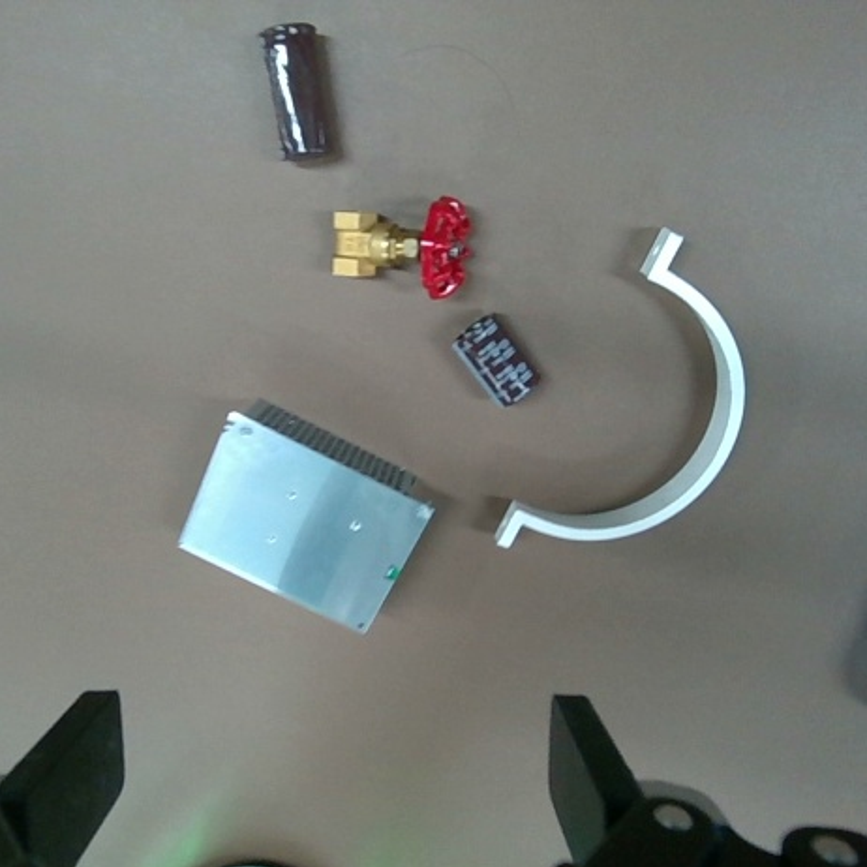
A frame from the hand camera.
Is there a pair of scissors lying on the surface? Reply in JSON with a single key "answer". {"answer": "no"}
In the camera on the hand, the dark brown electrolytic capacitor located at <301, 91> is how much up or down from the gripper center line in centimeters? Up by 23.1 cm.
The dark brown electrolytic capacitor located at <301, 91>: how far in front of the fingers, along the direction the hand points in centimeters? 22.7 cm.
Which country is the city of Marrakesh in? Marrakesh is in Morocco.
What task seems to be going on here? A gripper seems to be positioned over some loose hardware and electronic parts, perhaps to pick one up.
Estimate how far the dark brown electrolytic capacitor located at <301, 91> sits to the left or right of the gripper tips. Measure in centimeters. Left by 3.1 cm.
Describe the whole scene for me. Several separate parts lie on a plain grayish-brown surface, seen from above. There are two dark cylinders, a brass valve with a red handle, a silvery metal box and a white curved bracket. Black gripper fingers show at the bottom edge.
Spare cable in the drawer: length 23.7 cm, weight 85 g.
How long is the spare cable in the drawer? The spare cable is 23.7 cm long.
